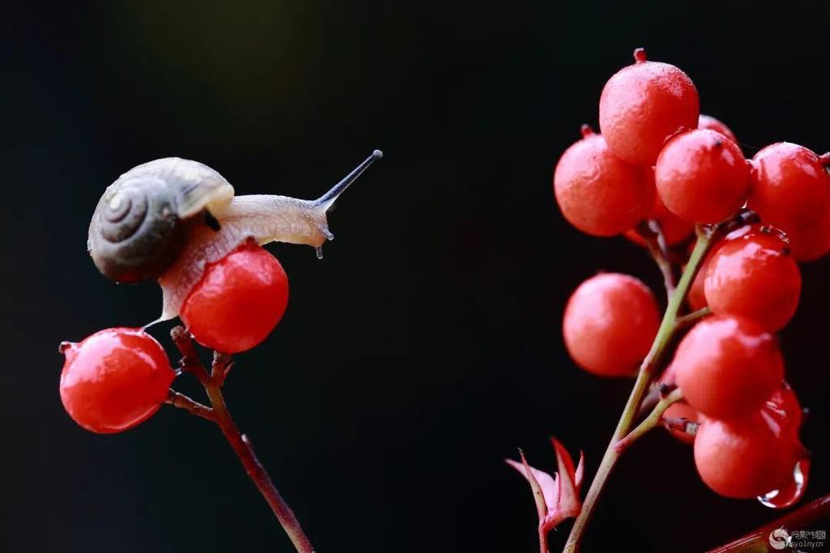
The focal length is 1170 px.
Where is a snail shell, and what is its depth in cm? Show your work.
Location: (151, 217)
Edge pixels: (96, 265), (207, 166)
Size in the image = sqrt((207 - 96)**2 + (265 - 166)**2) = 149 px
Actual size ~ 1.1 cm
Depth = focal length * actual size / size in the image = 1170 * 1.1 / 149 = 8.6 cm
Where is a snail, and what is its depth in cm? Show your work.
Location: (194, 225)
Edge pixels: (87, 242), (381, 155)
Size in the image = sqrt((381 - 87)**2 + (242 - 155)**2) = 307 px
Actual size ~ 2.2 cm
Depth = focal length * actual size / size in the image = 1170 * 2.2 / 307 = 8.4 cm
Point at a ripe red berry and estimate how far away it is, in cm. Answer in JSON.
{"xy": [646, 108], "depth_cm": 8.3}
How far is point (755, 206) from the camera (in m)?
0.081
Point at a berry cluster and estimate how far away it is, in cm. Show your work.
Location: (716, 284)
Edge pixels: (640, 48), (769, 504)
Size in the image = sqrt((769 - 640)**2 + (504 - 48)**2) = 474 px
Actual size ~ 3.3 cm
Depth = focal length * actual size / size in the image = 1170 * 3.3 / 474 = 8.1 cm
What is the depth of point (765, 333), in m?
0.078
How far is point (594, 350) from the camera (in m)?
0.096
